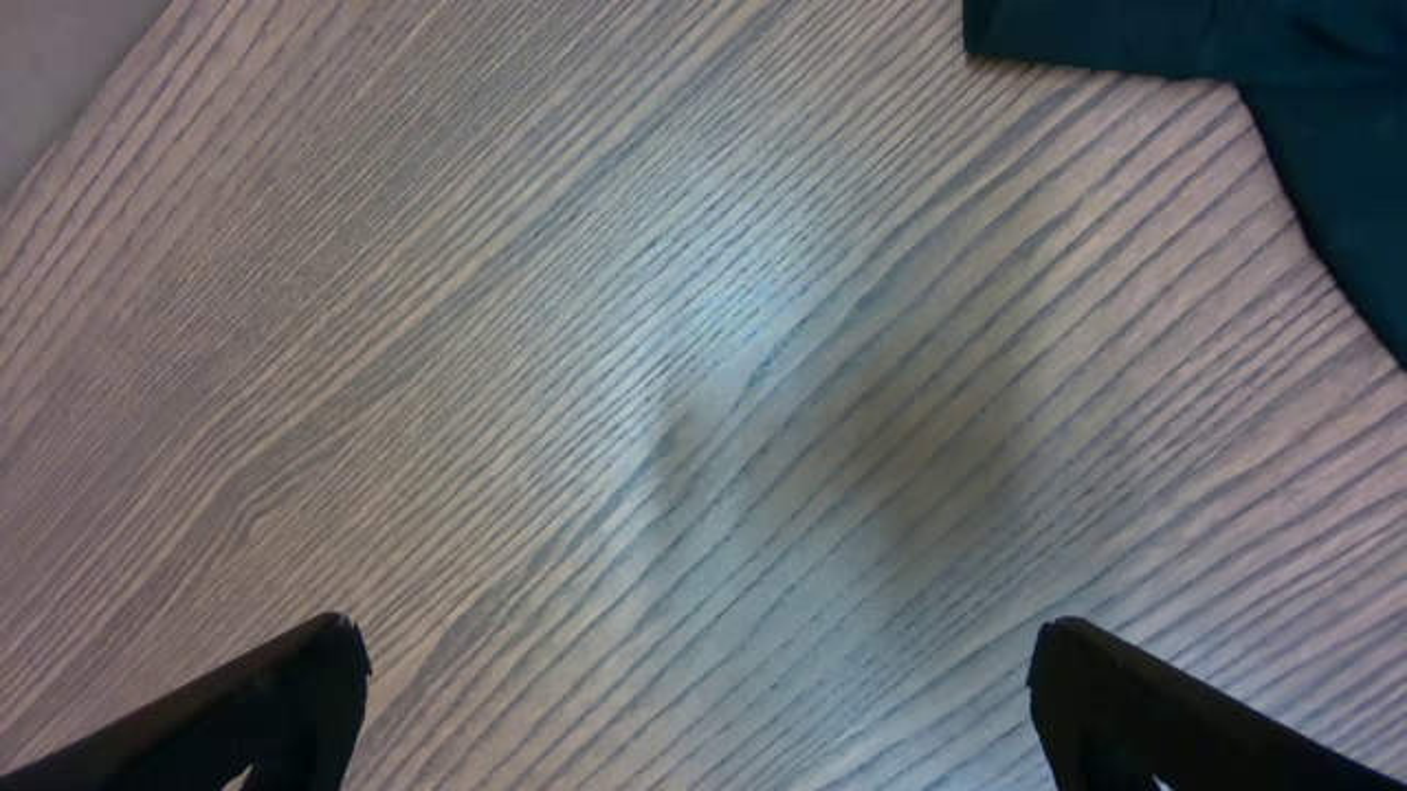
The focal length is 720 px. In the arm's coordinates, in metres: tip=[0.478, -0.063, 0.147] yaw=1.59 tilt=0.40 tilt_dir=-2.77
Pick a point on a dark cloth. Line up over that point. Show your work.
Dark cloth: pixel (1311, 53)
Going straight down, the gripper lands at: (762, 469)
Error right in the image: about 0.160 m
Error up in the image: about 0.130 m
Image right, in the arm's axes = (cos(yaw), sin(yaw)) = (cos(1.59), sin(1.59)) = (-0.019, 1.000)
Image up, in the arm's axes = (-sin(yaw), cos(yaw)) = (-1.000, -0.019)
Move = error right * image right + error up * image up = 0.160 * (-0.019, 1.000) + 0.130 * (-1.000, -0.019) = (-0.133, 0.158) m
Goal = tip + move = (0.478, -0.063) + (-0.133, 0.158) = (0.345, 0.095) m
Length of the move = sqrt((-0.133)^2 + 0.158^2) = 0.207 m
Lined up already (within 0.02 m)? 0.207 >= 0.02, so no
